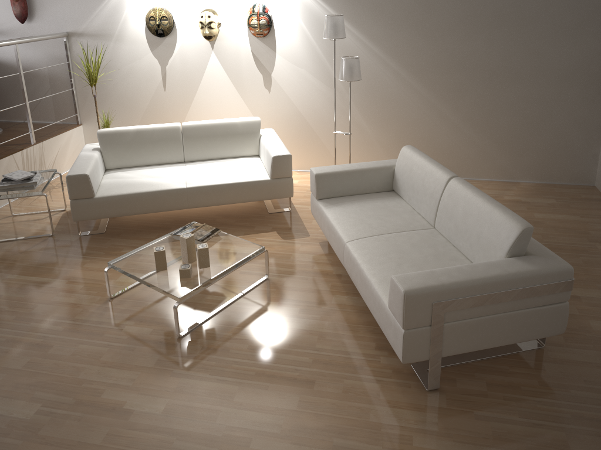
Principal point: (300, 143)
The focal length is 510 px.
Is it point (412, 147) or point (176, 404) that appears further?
point (412, 147)

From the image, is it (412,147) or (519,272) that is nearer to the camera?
(519,272)

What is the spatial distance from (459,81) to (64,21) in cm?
423

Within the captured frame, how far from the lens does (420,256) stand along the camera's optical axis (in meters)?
2.95

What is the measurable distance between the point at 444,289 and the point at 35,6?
5.32 m

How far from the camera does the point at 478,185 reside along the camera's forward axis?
5036 millimetres

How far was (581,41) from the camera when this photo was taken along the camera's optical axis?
462 centimetres

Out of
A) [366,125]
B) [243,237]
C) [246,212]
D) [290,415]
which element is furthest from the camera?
[366,125]

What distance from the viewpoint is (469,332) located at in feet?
8.05

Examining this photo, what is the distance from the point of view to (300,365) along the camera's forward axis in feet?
8.84

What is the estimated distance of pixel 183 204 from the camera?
4176 millimetres

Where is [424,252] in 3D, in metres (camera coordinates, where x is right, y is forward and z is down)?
(0.72, 3.00, 0.64)

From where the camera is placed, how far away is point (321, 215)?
12.1 feet

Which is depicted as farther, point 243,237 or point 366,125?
point 366,125

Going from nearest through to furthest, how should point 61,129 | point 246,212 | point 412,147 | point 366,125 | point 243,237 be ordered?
point 412,147, point 243,237, point 246,212, point 366,125, point 61,129

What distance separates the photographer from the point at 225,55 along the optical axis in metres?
5.35

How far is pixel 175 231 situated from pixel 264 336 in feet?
3.69

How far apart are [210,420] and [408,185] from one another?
2012 mm

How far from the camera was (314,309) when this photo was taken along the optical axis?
10.4 ft

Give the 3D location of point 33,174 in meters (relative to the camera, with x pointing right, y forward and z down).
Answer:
(-2.18, 4.19, 0.26)

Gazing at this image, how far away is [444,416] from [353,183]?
181 cm

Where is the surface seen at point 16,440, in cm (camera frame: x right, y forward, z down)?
(-127, 229, 133)

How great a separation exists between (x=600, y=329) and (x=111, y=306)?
292cm
